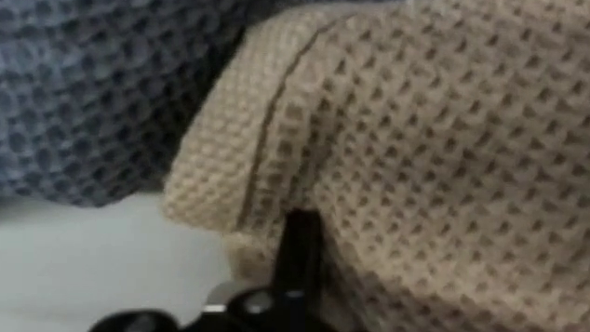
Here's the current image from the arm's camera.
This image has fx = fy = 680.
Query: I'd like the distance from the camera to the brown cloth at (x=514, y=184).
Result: ~4.9 inches
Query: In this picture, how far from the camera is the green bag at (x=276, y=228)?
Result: I don't see the green bag anywhere in the frame.
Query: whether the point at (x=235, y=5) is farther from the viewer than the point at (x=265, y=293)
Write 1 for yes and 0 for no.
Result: 1
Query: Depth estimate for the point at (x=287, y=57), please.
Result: ~5.2 inches
